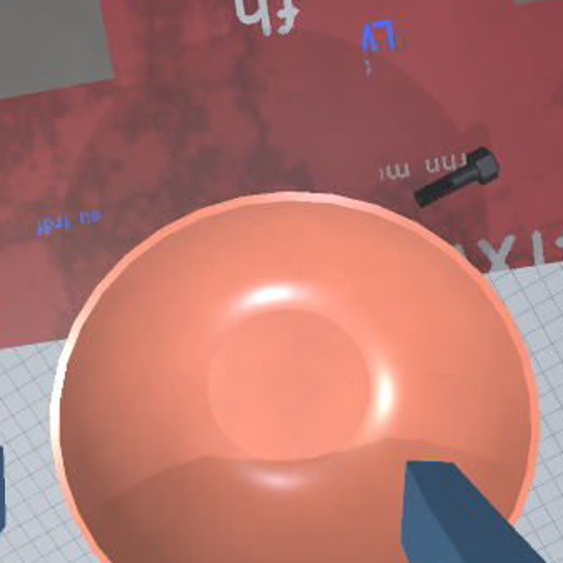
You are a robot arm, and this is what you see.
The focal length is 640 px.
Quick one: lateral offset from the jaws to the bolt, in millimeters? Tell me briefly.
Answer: It comes to 91 mm to the right.
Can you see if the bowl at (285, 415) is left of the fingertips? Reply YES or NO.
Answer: NO
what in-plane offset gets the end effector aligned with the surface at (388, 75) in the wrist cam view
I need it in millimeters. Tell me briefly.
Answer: Slide 63 mm to the right and 103 mm up.
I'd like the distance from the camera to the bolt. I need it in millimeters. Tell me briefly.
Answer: I'd estimate 256 mm.
